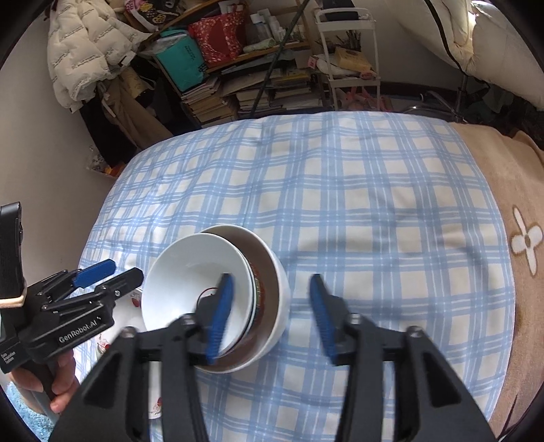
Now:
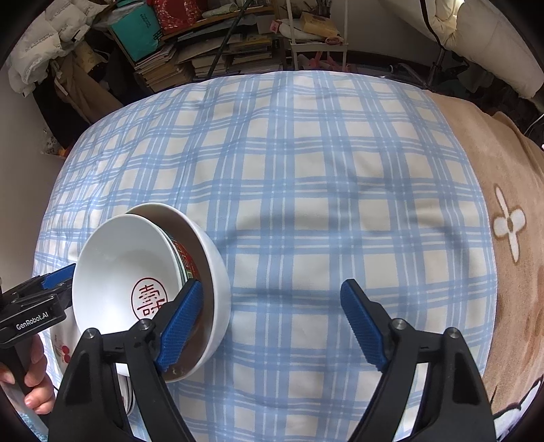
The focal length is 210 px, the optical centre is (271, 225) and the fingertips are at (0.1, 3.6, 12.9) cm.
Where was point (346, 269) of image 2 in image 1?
[386, 283]
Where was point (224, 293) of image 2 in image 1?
[285, 303]
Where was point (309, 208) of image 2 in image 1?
[357, 234]
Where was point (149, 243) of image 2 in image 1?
[222, 258]
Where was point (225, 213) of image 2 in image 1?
[288, 237]
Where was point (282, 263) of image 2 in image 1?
[335, 279]
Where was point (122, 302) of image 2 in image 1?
[192, 306]
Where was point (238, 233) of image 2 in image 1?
[298, 254]
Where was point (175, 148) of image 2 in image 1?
[238, 179]
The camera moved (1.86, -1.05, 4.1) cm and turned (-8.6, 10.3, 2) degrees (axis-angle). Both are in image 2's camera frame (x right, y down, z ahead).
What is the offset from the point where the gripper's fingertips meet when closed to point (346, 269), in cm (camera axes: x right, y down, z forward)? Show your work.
Match in image 1: (386, 283)
Lens distortion: too large to triangulate
Estimated depth: about 15.6 cm
Right of the camera: about 6.0 cm
Down from the camera: about 3.5 cm
From the fingertips = (right, down, depth) - fingertips = (6.0, 3.5, 15.6) - (0.1, 3.6, 12.9) = (5.9, -0.1, 2.7) cm
If I closed now, would that point be between the fingertips? no
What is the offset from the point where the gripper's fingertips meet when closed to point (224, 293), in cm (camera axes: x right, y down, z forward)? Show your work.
Match in image 1: (285, 303)
Lens distortion: too large to triangulate
Estimated depth: about 12.2 cm
Right of the camera: about -2.9 cm
Down from the camera: about 4.1 cm
From the fingertips = (right, down, depth) - fingertips = (-2.9, 4.1, 12.2) - (0.1, 3.6, 12.9) = (-3.0, 0.5, -0.7) cm
If I closed now, would that point be between the fingertips? maybe
